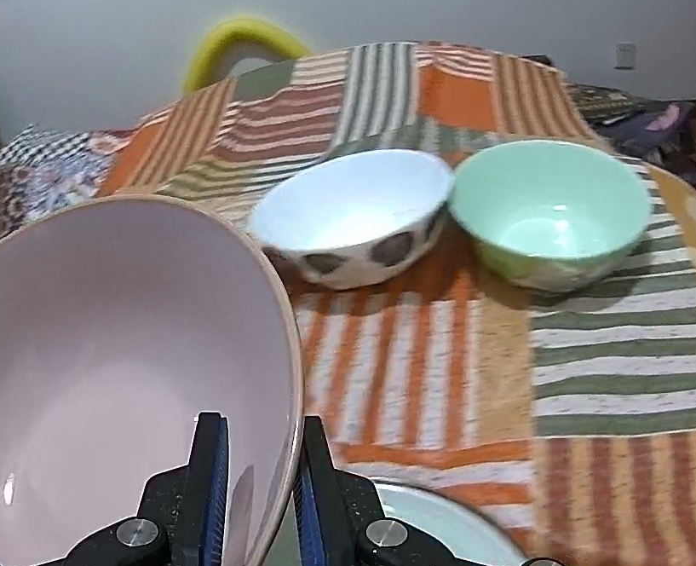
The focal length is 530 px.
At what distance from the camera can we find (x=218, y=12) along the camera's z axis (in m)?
1.367

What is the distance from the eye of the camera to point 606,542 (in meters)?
0.202

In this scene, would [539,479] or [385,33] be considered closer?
[539,479]

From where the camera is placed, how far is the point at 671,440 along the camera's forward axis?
0.766ft

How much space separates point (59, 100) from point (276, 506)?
1.771 m

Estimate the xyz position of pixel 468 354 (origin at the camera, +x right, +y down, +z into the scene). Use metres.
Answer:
(0.074, 0.042, 0.311)

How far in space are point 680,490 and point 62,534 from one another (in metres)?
0.278

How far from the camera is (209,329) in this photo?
0.473 feet

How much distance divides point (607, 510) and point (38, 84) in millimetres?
1807

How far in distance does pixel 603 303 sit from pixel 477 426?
118 mm

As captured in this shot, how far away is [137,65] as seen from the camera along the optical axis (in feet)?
4.708

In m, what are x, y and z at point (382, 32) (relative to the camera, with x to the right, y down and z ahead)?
(0.126, -0.746, 1.455)

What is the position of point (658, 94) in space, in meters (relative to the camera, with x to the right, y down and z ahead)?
(1.173, -0.688, 1.611)

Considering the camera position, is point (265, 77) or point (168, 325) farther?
point (265, 77)

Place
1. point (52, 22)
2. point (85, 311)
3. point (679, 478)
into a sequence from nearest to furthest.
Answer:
1. point (85, 311)
2. point (679, 478)
3. point (52, 22)

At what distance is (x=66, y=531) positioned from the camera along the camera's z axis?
0.451ft

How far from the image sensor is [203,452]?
0.311ft

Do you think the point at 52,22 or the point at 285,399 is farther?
the point at 52,22

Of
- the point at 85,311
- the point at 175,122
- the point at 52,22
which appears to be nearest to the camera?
the point at 85,311

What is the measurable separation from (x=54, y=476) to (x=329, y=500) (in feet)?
0.387

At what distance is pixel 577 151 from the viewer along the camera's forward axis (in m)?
0.370

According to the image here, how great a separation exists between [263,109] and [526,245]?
500mm

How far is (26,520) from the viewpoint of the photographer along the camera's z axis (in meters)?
0.139
